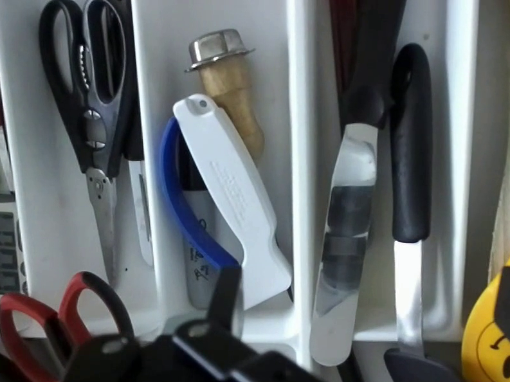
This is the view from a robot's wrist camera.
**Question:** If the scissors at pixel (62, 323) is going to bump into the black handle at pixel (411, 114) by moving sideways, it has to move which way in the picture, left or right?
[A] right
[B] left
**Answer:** A

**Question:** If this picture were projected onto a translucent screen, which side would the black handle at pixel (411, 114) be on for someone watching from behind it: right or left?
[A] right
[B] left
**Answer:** B

